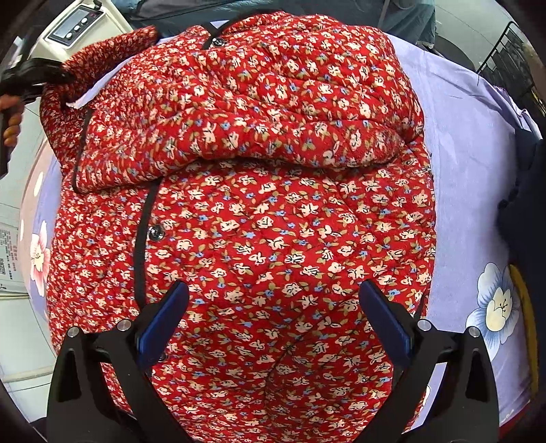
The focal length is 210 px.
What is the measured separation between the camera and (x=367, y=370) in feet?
0.39

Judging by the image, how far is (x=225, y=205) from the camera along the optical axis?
6.94 inches

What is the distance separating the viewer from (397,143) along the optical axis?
0.15 metres

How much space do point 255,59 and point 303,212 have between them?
161 millimetres

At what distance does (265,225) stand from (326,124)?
0.308 feet

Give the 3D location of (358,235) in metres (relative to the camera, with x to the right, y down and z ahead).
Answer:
(0.069, 0.010, 0.160)

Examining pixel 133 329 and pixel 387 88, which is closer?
pixel 133 329

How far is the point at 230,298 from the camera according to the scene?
6.25 inches

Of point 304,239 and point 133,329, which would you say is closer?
point 133,329

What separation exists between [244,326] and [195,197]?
0.12 m

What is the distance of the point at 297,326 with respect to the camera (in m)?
0.15

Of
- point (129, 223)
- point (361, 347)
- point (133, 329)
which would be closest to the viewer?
point (133, 329)

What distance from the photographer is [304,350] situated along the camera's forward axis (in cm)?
13.8

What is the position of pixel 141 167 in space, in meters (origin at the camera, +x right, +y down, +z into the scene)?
(-0.126, -0.052, 0.166)

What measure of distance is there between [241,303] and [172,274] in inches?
2.67

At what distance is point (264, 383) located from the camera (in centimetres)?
14.4

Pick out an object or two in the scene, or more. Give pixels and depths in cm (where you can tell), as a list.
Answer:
- red quilted jacket (273, 211): 17.0 cm
- dark metal rack (512, 58)
- lilac sheet (471, 163)

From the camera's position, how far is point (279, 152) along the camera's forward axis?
158 mm
